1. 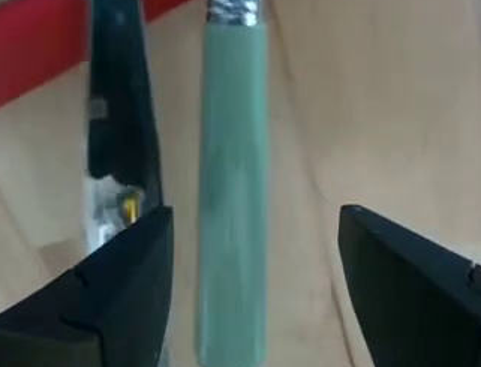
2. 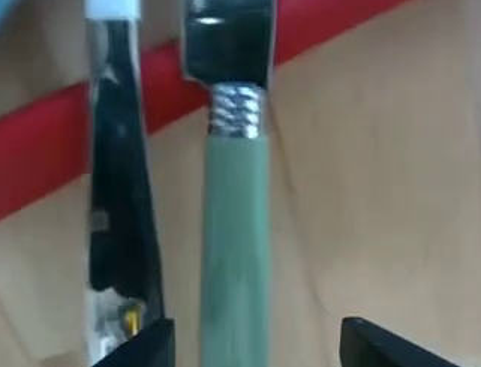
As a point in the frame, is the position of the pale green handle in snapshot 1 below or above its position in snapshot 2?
Above

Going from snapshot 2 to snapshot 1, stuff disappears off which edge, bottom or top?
Top

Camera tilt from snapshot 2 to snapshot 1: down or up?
Down

